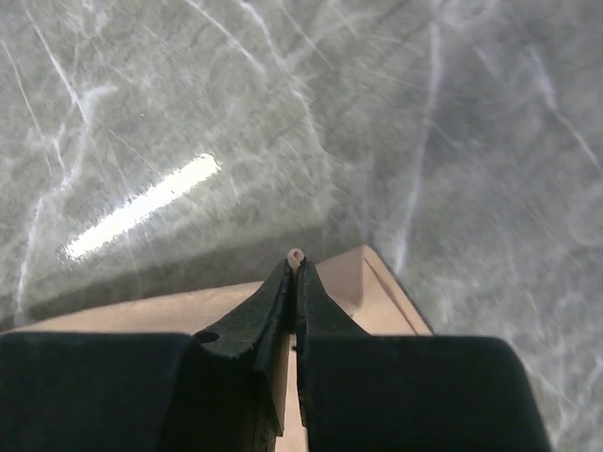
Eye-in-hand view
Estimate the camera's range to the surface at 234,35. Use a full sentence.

In camera coordinates, the surface at 234,35 has a depth of 17.0 cm.

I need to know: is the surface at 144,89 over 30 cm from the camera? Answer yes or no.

No

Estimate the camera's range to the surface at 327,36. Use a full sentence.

In this image, the depth of the surface at 327,36 is roughly 17.0 cm.

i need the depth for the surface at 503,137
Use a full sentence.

From the lens, the surface at 503,137 is about 18.2 cm away.

